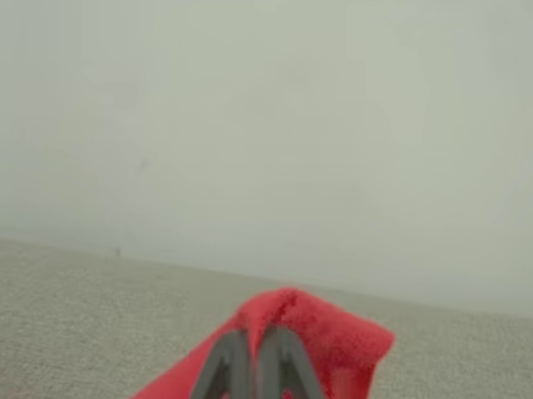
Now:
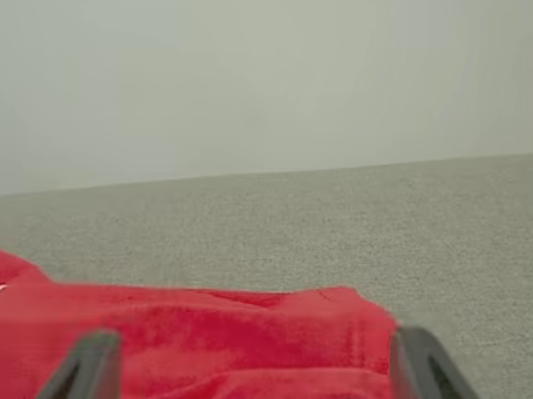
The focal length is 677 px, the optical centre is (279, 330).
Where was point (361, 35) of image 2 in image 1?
[505, 148]
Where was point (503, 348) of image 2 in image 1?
out of view
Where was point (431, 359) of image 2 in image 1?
moved
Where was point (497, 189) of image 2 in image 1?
out of view
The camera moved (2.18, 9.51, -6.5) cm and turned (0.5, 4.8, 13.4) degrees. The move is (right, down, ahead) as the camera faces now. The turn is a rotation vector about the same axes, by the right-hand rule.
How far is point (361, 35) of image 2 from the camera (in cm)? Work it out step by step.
Same point in image 1: (505, 148)
Lens distortion: small
Corrected for the turn = (505, 148) rotated by (-0.5, -4.8, -13.4) degrees = (398, 118)
Disparity in y = 118 - 35 = 83 px
Pixels from centre = 118 - 330 = -212 px
Depth = (focal length * move down - pixels from centre * move ahead) / disparity = (677 * 9.51 - (-212) * (-6.5)) / 83 = (6438.27 - 1378) / 83 = 5060.27 / 83 = 61.0 cm
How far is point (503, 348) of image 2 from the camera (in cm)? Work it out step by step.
Same point in image 1: out of view, so can't triangulate
Estimated depth ≈ 28.0 cm
